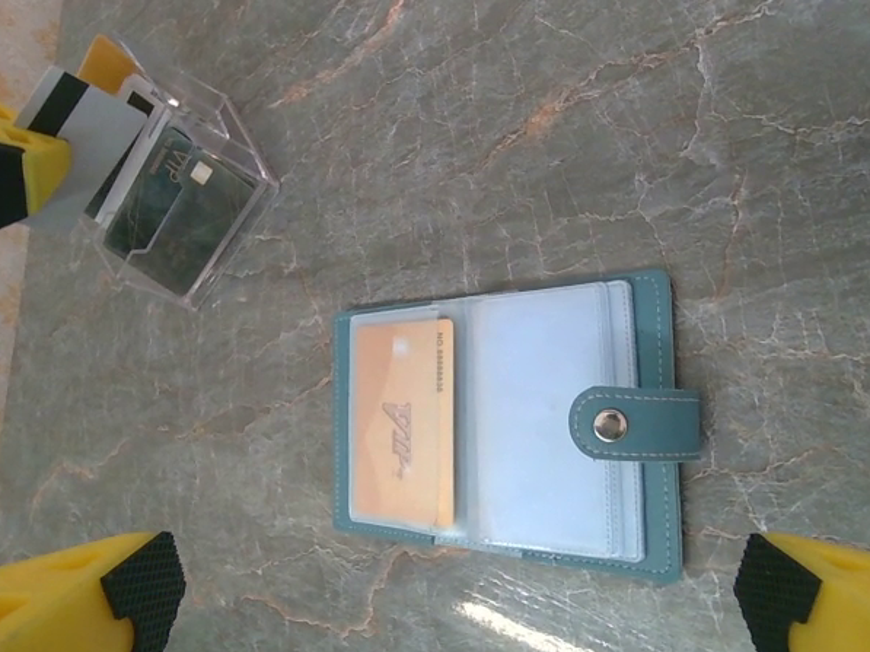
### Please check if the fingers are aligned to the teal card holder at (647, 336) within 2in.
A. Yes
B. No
B.

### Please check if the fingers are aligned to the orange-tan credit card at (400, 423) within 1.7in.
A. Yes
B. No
B.

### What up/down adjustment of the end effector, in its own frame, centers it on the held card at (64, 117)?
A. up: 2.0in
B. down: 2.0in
A.

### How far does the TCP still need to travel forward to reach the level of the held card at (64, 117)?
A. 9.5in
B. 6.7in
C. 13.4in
A.

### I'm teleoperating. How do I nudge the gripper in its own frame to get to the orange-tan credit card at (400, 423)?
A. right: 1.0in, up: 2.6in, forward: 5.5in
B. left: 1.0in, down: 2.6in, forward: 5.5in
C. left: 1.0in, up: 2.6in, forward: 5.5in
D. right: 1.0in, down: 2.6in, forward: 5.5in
B.

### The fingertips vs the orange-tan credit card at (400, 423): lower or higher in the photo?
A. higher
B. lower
B.

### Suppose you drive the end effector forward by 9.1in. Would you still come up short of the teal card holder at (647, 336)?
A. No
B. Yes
A.

